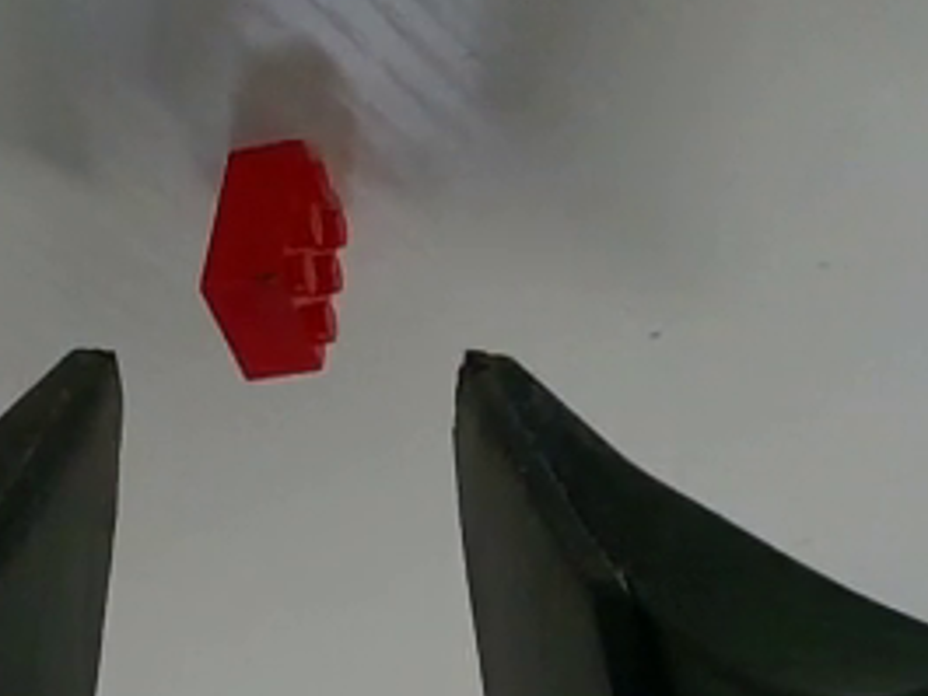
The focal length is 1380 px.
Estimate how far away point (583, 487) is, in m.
0.102
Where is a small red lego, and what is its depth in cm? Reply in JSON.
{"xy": [271, 281], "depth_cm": 15.1}
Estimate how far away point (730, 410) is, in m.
0.190
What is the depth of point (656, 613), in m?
0.078
